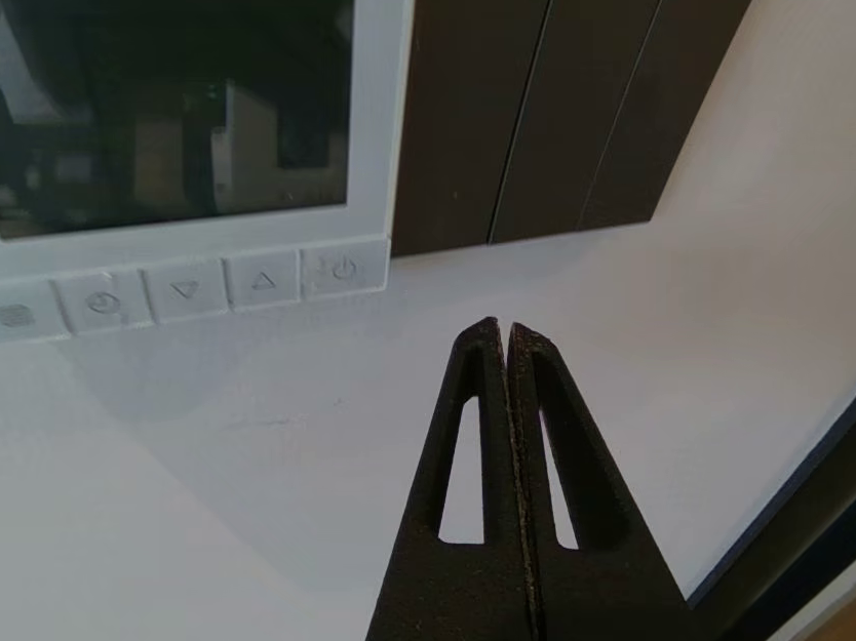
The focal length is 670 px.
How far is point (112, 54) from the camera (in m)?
0.10
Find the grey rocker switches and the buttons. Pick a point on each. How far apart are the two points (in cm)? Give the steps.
Grey rocker switches: pixel (550, 109), depth ≈ 15.0 cm
Buttons: pixel (181, 292), depth ≈ 13.9 cm
Gap in the image plane ≈ 9.0 cm
Depth gap = 15.0 - 13.9 = 1.1 cm
Total distance = √(gap in the image plane² + depth gap²) = √(9.0² + 1.1²) = 9.1 cm
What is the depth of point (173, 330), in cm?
16.5
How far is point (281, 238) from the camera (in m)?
0.14
